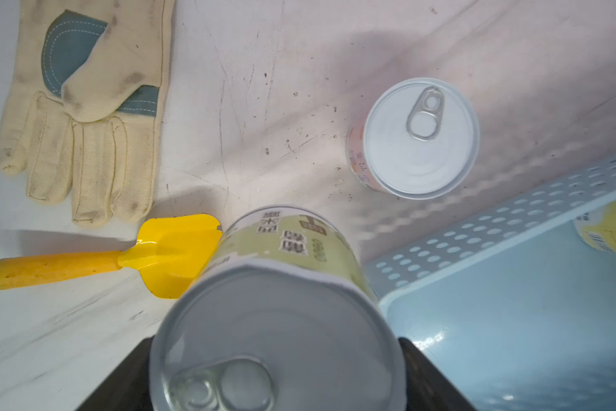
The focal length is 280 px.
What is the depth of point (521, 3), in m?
0.24
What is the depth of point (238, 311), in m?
0.08
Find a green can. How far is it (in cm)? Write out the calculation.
Pixel: (276, 352)
Edges: (159, 327), (389, 327)
Apparent span = 389 - 159 = 230 px
Physical span: about 6.5 cm
Distance from the camera = focal length * physical span / apparent span = 280 * 6.5 / 230 = 7.9 cm
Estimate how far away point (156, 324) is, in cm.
26.8
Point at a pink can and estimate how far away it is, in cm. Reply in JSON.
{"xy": [420, 137], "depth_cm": 18.9}
